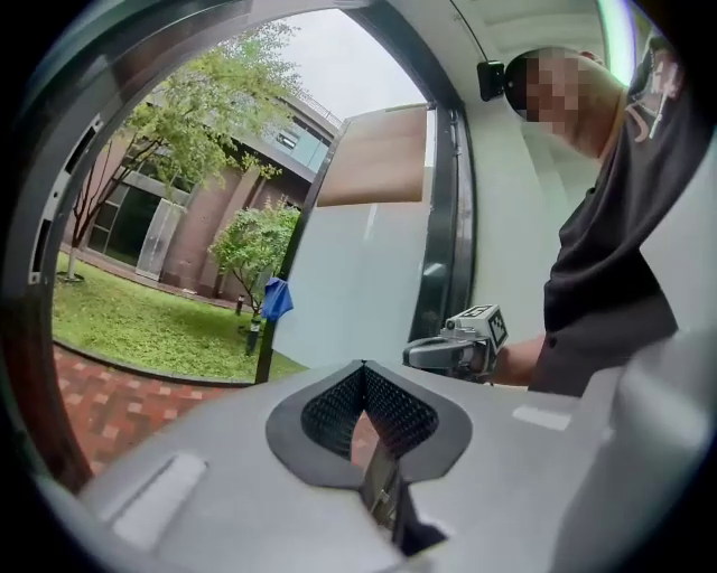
camera depth of the spot at (x=497, y=375):
23 cm.
the spot at (x=512, y=330) / the spot at (x=259, y=236) distance:
339 cm.
the spot at (x=426, y=144) depth from viewpoint:
70 cm.
the spot at (x=259, y=236) camera depth:
270 cm.
